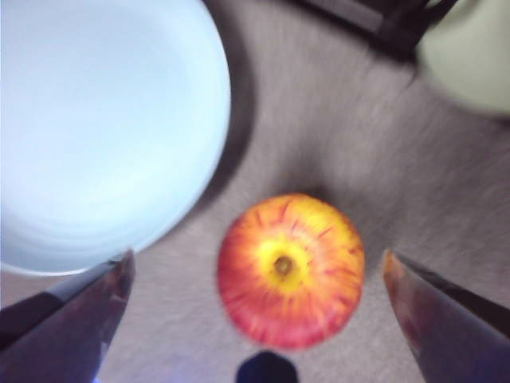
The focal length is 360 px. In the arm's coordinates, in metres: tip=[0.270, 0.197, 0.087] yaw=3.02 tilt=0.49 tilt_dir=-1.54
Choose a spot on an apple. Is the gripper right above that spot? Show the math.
Apple: at (290, 267)
Going straight down, the gripper lands at: (264, 256)
Error right in the image ≈ 0.012 m
Error up in the image ≈ -0.005 m
Image right, in the arm's axes = (cos(yaw), sin(yaw)) = (cos(3.02), sin(3.02)) = (-0.993, 0.121)
Image up, in the arm's axes = (-sin(yaw), cos(yaw)) = (-0.121, -0.993)
Move = error right * image right + error up * image up = 0.012 * (-0.993, 0.121) + (-0.005) * (-0.121, -0.993) = (-0.011, 0.006) m
Goal = tip + move = (0.270, 0.197) + (-0.011, 0.006) = (0.259, 0.203) m
Length of the move = sqrt((-0.011)^2 + 0.006^2) = 0.013 m
Lined up (within 0.02 m)? 0.013 < 0.02, so yes
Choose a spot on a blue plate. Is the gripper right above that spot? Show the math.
Blue plate: at (95, 120)
Going straight down, the gripper lands at: (264, 256)
Error right in the image ≈ -0.111 m
Error up in the image ≈ 0.079 m
Image right, in the arm's axes = (cos(yaw), sin(yaw)) = (cos(3.02), sin(3.02)) = (-0.993, 0.121)
Image up, in the arm's axes = (-sin(yaw), cos(yaw)) = (-0.121, -0.993)
Move = error right * image right + error up * image up = -0.111 * (-0.993, 0.121) + 0.079 * (-0.121, -0.993) = (0.101, -0.092) m
Goal = tip + move = (0.270, 0.197) + (0.101, -0.092) = (0.371, 0.105) m
Length of the move = sqrt(0.101^2 + (-0.092)^2) = 0.137 m
Lined up (within 0.02 m)? 0.137 >= 0.02, so no
